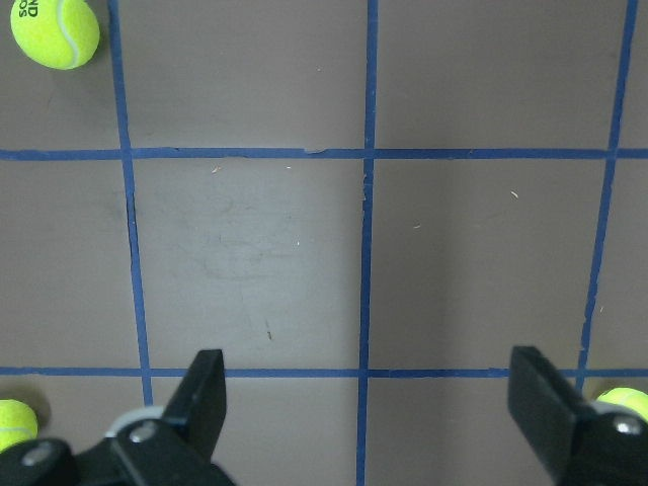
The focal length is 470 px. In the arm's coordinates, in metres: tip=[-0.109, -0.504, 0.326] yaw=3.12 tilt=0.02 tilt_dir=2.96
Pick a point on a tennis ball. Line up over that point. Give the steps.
Tennis ball: pixel (55, 30)
Where the gripper would land: (345, 212)
Error right in the image ≈ -0.237 m
Error up in the image ≈ 0.164 m
Image right, in the arm's axes = (cos(yaw), sin(yaw)) = (cos(3.12), sin(3.12)) = (-1.000, 0.022)
Image up, in the arm's axes = (-sin(yaw), cos(yaw)) = (-0.022, -1.000)
Move = error right × image right + error up × image up = -0.237 × (-1.000, 0.022) + 0.164 × (-0.022, -1.000) = (0.233, -0.169) m
Goal = tip + move = (-0.109, -0.504) + (0.233, -0.169) = (0.124, -0.673) m
Distance to move = √(0.233² + (-0.169)²) = 0.288 m
Lined up to begin with (within 0.02 m)? 0.288 ≥ 0.02, so no
